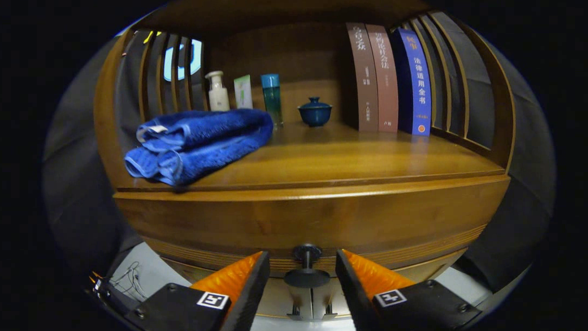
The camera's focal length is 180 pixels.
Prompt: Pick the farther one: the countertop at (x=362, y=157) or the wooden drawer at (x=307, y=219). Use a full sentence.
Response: Between the countertop at (x=362, y=157) and the wooden drawer at (x=307, y=219), the object deeper in the scene is the countertop.

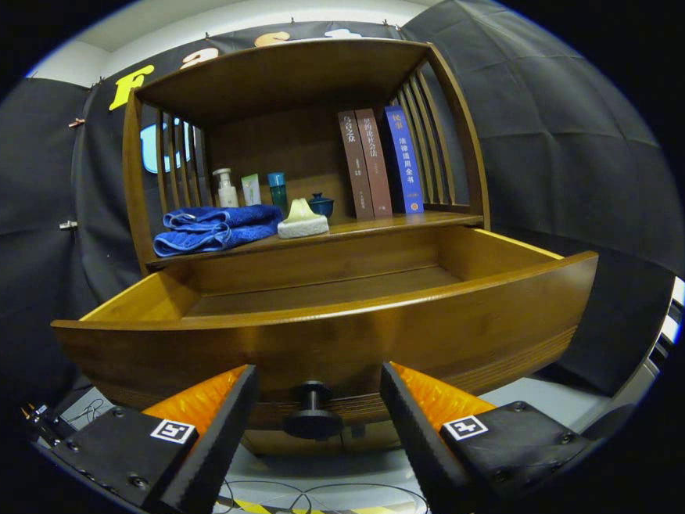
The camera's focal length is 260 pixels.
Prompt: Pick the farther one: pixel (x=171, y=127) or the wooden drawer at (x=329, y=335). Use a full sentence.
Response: Between pixel (x=171, y=127) and the wooden drawer at (x=329, y=335), the object deeper in the scene is pixel (x=171, y=127).

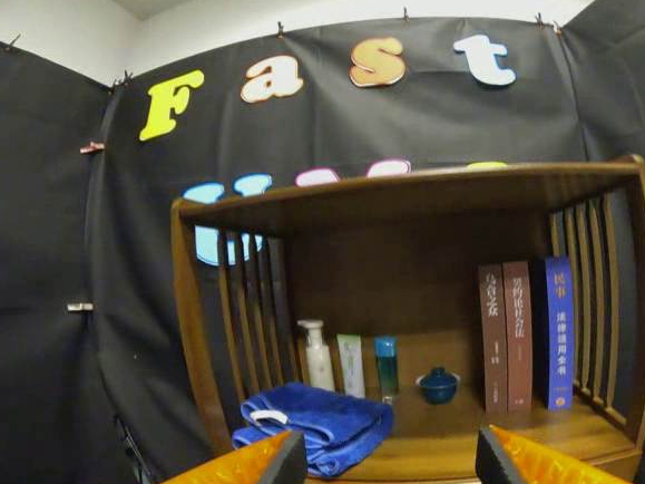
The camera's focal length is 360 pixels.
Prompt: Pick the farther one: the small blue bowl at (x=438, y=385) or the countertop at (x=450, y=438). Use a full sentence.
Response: Between the small blue bowl at (x=438, y=385) and the countertop at (x=450, y=438), the object deeper in the scene is the small blue bowl.

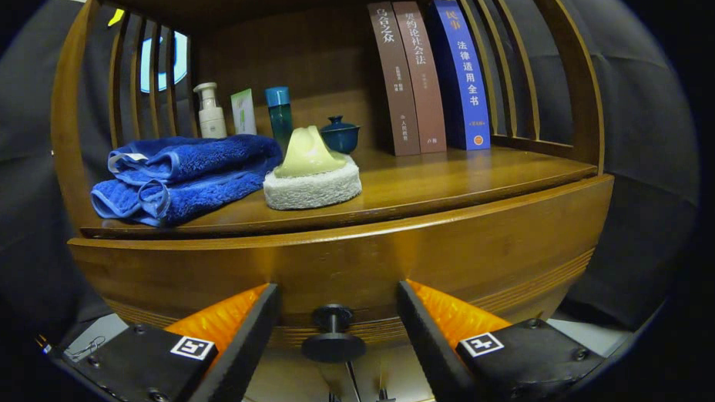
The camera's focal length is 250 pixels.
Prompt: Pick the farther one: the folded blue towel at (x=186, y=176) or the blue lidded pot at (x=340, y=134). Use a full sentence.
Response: Between the folded blue towel at (x=186, y=176) and the blue lidded pot at (x=340, y=134), the object deeper in the scene is the blue lidded pot.

